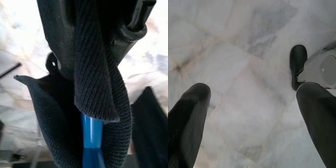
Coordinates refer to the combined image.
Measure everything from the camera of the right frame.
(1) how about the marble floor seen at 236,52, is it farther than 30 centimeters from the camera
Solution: yes
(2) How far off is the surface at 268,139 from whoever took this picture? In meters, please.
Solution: 0.658 meters or so.
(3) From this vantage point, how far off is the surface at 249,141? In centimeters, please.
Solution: I'd say 66.8 centimeters.
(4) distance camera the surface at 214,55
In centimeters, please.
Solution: Looks like 62.3 centimeters.
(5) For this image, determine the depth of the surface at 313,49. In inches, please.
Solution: The surface at 313,49 sits about 23.1 inches away.
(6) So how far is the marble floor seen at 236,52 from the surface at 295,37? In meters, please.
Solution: About 0.251 meters apart.
